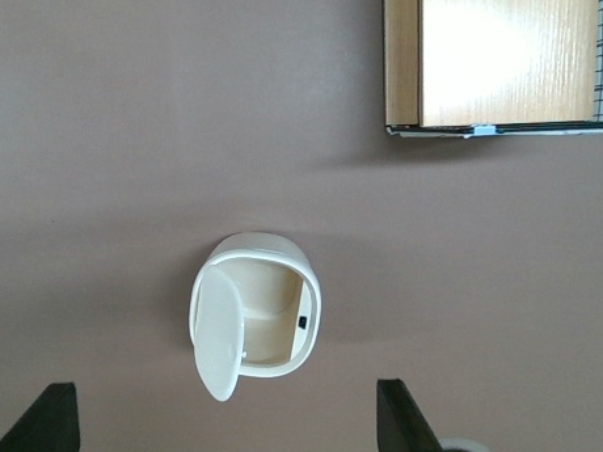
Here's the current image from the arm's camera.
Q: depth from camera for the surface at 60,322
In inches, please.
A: 25.5 inches
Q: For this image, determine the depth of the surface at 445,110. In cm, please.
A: 47.3 centimetres
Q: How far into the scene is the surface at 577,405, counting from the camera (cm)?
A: 70.5 centimetres
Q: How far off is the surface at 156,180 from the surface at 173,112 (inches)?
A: 3.4 inches
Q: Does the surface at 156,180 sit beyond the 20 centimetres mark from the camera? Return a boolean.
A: true
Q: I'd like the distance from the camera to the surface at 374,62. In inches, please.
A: 23.9 inches
